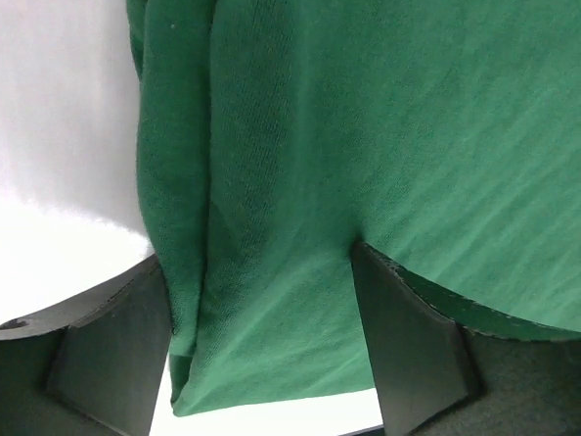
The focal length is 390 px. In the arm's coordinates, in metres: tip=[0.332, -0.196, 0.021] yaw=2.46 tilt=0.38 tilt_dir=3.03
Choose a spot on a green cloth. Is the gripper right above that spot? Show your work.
Green cloth: at (392, 107)
Going straight down, the gripper lands at: (266, 251)
Offset right in the image ≈ 0.039 m
Offset up in the image ≈ 0.057 m
Image right, in the arm's axes = (cos(yaw), sin(yaw)) = (cos(2.46), sin(2.46)) = (-0.777, 0.630)
Image up, in the arm's axes = (-sin(yaw), cos(yaw)) = (-0.630, -0.777)
Move = offset right · image right + offset up · image up = 0.039 · (-0.777, 0.630) + 0.057 · (-0.630, -0.777) = (-0.066, -0.020) m
New position = tip + move = (0.332, -0.196) + (-0.066, -0.020) = (0.266, -0.216) m
Length of the move = √((-0.066)² + (-0.020)²) = 0.069 m
Lined up (within 0.02 m)? 0.069 ≥ 0.02, so no
